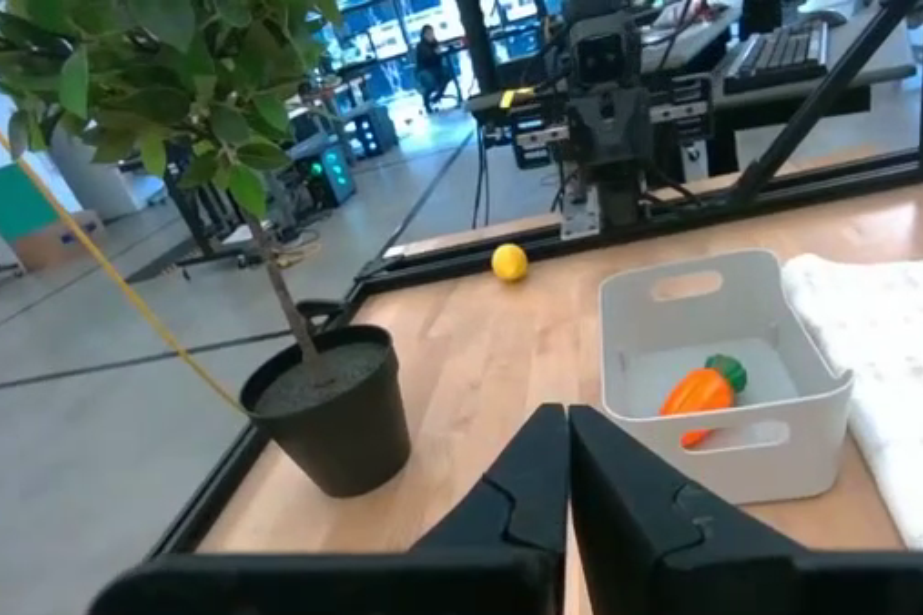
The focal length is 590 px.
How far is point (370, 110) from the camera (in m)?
4.97
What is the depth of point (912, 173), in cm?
67.6
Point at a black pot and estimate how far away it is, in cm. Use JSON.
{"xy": [343, 437], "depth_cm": 42.0}
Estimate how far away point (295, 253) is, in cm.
382.0
